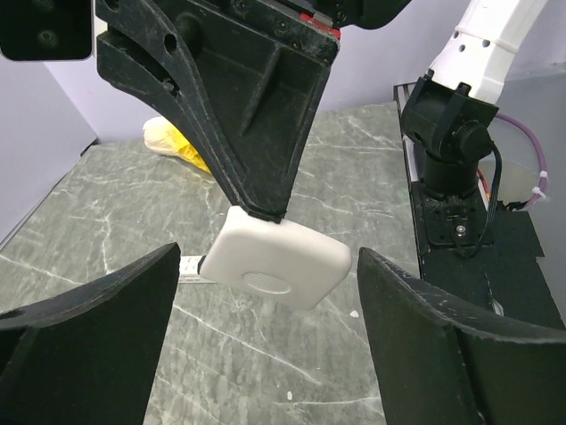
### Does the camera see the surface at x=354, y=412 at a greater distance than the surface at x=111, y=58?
Yes

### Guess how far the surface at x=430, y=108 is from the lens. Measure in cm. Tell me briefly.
The surface at x=430, y=108 is at a depth of 36.5 centimeters.

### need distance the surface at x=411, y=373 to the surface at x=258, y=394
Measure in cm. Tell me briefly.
Measured point to point, the surface at x=411, y=373 and the surface at x=258, y=394 are 30.0 centimeters apart.

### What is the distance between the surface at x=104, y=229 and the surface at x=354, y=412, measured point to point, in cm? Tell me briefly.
The surface at x=104, y=229 and the surface at x=354, y=412 sit about 49.1 centimeters from each other.

